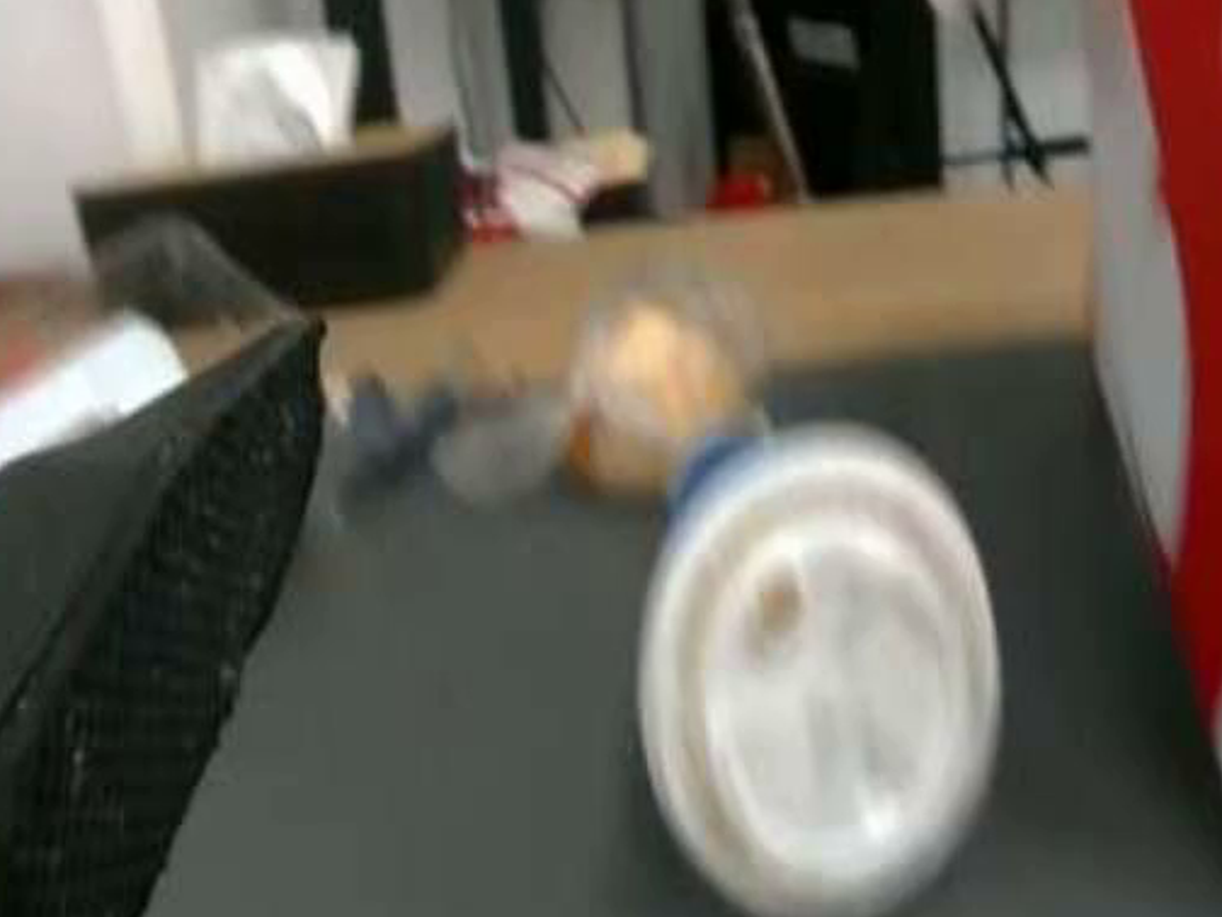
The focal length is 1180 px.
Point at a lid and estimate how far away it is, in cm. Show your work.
Location: (815, 636)
Edge pixels: (641, 678), (997, 678)
Size in pixels = 997 - 641 = 356 px
Actual size ~ 8.8 cm
Depth = focal length * actual size / size in pixels = 1180 * 8.8 / 356 = 29.2 cm
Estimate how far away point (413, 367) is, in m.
0.669
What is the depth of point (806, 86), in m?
2.705
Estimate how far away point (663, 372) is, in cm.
49.8
